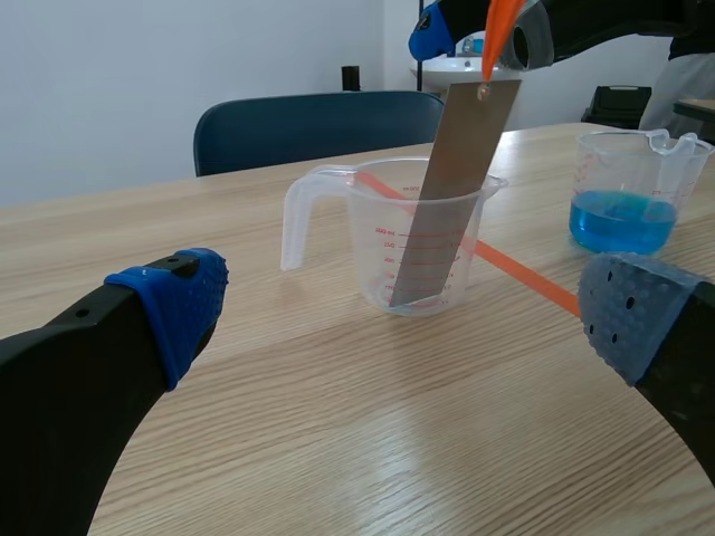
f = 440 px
| line length the cup near (430,239) to pixel (20,55) (cm) | 126 |
| depth order pixel (171,107) vs the strip near (453,190) - farther | pixel (171,107) |
| additional distance pixel (298,20) beyond pixel (542,399) (cm) | 144 |
| Euclidean distance pixel (602,96) to the strip near (453,190) (cm) | 244 |
| far object pixel (77,130) vs the cup near (430,239) | pixel (77,130) |
| camera range to pixel (602,96) (cm) | 220 |
| pixel (594,308) camera distance (cm) | 10 |
| Euclidean pixel (594,308)–pixel (542,399) (cm) | 14 |
